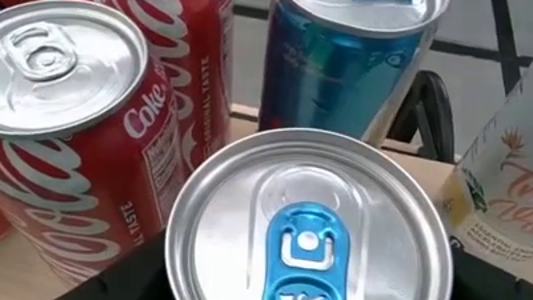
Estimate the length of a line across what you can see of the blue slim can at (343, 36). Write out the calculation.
Real size ≈ 4.8 cm
Edge pixels: (268, 26), (427, 49)
Size in the image = √((427 − 268)² + (49 − 26)²) = 161 px
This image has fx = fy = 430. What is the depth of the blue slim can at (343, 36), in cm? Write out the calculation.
Depth = focal length × real size ÷ size in the image = 430 × 4.8 ÷ 161 = 12.8 cm
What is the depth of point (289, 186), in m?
0.089
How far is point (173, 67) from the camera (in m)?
0.163
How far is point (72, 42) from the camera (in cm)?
12.4
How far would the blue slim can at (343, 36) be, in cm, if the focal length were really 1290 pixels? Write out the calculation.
Depth = focal length × real size ÷ size in the image = 1290 × 4.8 ÷ 161 = 38.5 cm
